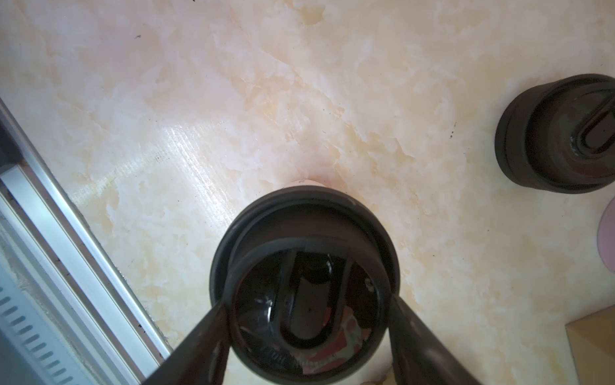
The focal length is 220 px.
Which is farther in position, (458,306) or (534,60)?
(458,306)

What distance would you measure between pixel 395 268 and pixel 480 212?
180mm

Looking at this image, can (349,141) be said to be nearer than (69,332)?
Yes

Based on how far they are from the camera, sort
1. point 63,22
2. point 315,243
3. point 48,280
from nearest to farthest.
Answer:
point 315,243 → point 63,22 → point 48,280

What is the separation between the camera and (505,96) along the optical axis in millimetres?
199

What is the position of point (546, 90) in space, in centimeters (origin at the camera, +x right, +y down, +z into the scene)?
(19.3, -7.7, 17.3)

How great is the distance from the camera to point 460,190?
21.6 cm

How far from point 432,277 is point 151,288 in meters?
0.288

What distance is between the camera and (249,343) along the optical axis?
9.4cm

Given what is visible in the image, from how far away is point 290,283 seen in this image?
9.0 cm

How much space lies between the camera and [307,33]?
18.6cm

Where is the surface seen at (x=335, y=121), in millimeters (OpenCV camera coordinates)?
(26, -61, 201)

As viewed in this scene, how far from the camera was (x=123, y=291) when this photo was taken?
23.2cm

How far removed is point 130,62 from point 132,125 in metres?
0.050

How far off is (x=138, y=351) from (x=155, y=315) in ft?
0.148

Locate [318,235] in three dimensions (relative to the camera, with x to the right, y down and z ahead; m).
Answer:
(0.004, 0.014, 0.082)

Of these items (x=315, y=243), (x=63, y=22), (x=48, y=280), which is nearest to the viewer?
(x=315, y=243)

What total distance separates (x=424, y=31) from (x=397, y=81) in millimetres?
44

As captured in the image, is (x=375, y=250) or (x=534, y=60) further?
(x=534, y=60)

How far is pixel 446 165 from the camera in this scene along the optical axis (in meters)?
0.211

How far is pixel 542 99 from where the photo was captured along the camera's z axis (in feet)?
0.571

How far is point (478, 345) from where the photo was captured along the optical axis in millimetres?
250

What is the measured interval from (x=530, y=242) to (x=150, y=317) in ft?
1.304
